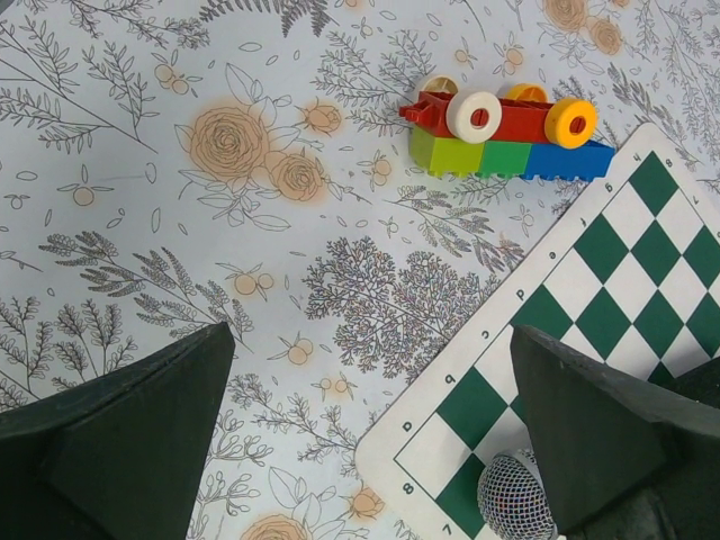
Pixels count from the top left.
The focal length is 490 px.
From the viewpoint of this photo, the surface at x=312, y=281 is twenty-seven centimetres away.
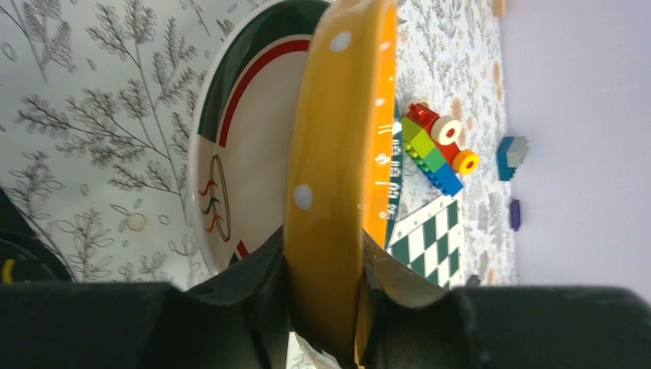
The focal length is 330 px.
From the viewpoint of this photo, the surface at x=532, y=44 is fifty-eight centimetres away.
